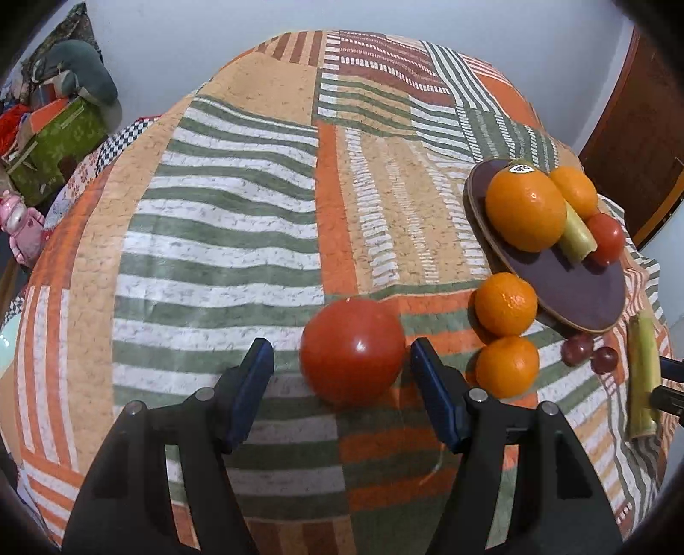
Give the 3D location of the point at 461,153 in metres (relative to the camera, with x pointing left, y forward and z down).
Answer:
(-0.144, 0.271, -0.148)

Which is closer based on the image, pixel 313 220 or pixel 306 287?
pixel 306 287

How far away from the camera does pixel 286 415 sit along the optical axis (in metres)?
0.10

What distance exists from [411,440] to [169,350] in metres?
0.13

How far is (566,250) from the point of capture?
15.7cm

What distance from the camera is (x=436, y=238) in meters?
0.17

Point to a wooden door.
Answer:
[633,141]

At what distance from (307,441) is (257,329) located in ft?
0.20

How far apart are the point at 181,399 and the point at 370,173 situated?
0.683 ft

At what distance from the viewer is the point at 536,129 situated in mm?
307

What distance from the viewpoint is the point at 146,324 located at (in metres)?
0.11

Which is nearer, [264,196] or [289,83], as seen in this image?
[264,196]

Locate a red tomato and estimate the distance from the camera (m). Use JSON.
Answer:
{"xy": [352, 350], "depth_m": 0.093}

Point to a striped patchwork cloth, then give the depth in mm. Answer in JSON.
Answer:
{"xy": [234, 214], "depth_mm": 151}

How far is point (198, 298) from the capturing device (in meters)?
0.13

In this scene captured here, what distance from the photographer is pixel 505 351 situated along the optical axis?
0.10 m

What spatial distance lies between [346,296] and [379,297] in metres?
0.02

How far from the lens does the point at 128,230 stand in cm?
11.2

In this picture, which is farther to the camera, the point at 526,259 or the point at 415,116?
the point at 415,116

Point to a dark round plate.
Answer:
(576, 295)

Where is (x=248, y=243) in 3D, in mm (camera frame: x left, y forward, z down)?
(56, 148, -19)
